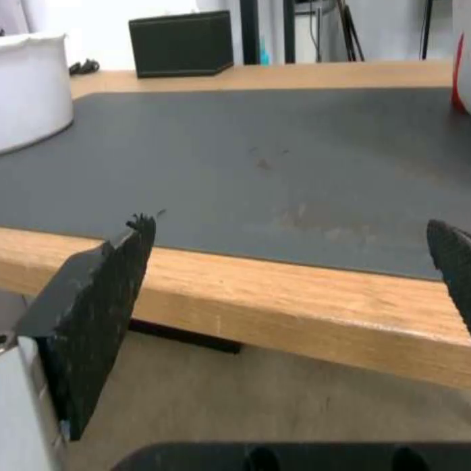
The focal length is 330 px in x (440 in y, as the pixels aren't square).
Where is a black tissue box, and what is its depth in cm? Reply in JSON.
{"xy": [189, 44], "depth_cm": 71.1}
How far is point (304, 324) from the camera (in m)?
0.181
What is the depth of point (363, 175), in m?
0.289
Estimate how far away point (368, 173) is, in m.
0.290
